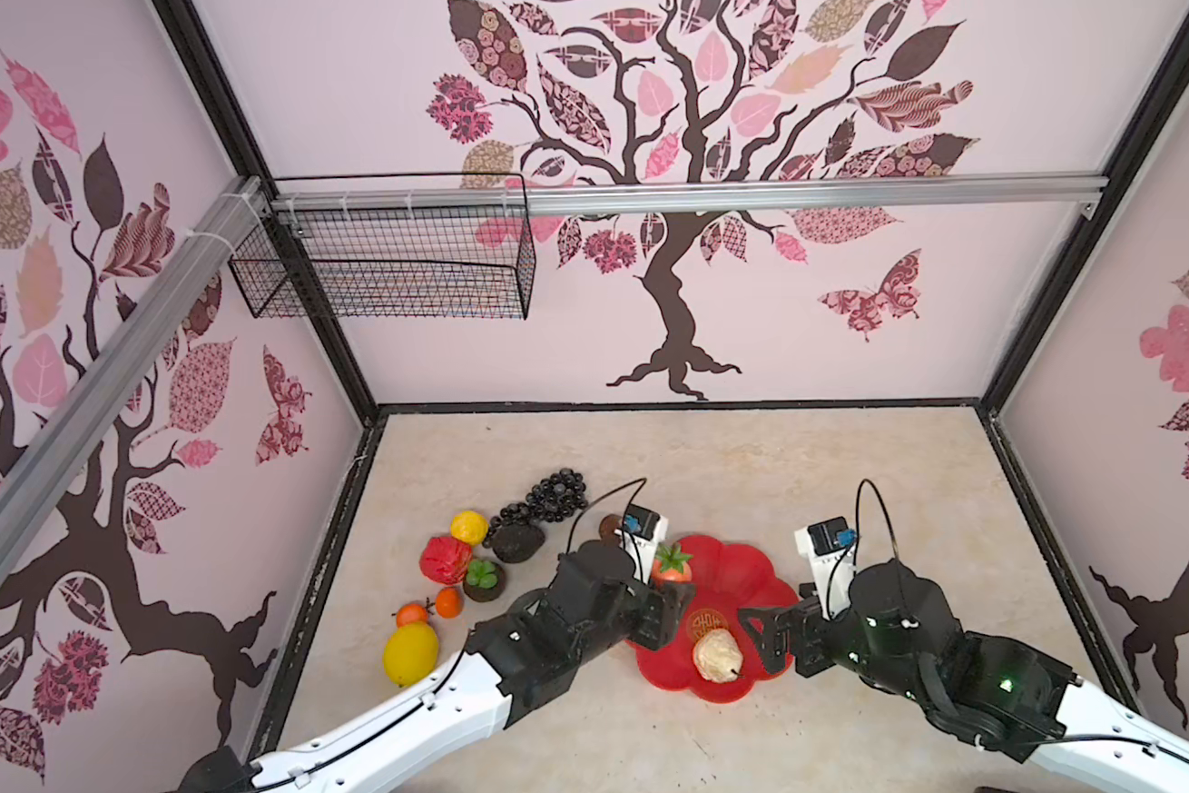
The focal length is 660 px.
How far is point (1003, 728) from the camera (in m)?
0.49
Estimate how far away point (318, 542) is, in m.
1.11
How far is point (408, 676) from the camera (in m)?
0.87
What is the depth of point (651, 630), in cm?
69.6
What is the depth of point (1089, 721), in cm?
48.0
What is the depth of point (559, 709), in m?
0.90
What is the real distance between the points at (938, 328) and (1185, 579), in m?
0.54
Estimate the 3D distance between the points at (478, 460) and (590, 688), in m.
0.47
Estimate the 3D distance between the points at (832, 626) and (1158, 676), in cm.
59.6
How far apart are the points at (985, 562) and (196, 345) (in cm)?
114.4
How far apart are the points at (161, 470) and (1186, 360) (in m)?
1.25
